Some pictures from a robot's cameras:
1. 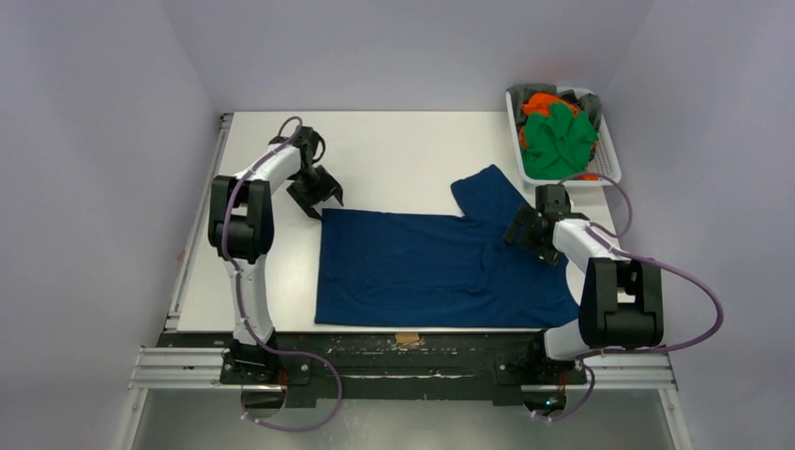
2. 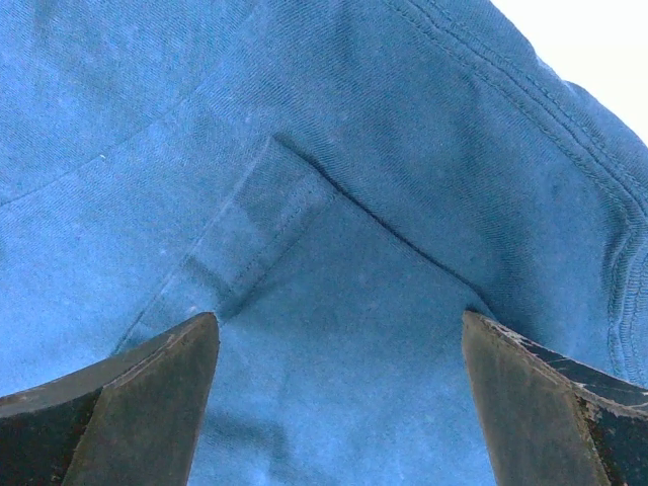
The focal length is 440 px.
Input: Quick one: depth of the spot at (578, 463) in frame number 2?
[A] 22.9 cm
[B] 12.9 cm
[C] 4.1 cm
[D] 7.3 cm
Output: [D]
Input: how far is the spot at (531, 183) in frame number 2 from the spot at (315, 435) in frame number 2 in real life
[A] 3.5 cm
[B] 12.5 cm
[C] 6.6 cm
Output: [B]
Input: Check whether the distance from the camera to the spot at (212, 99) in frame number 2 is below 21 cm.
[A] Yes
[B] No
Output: [A]
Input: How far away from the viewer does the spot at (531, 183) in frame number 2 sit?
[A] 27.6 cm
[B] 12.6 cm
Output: [B]
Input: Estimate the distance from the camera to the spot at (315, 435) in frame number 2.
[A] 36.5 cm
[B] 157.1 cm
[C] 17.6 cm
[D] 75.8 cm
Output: [C]
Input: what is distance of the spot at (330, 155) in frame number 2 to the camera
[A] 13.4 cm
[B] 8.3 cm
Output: [A]
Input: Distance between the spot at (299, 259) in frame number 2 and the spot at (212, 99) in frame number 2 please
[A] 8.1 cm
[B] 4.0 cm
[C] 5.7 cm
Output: [C]
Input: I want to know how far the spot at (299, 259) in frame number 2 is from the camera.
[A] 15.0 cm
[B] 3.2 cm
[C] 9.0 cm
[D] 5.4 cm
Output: [A]
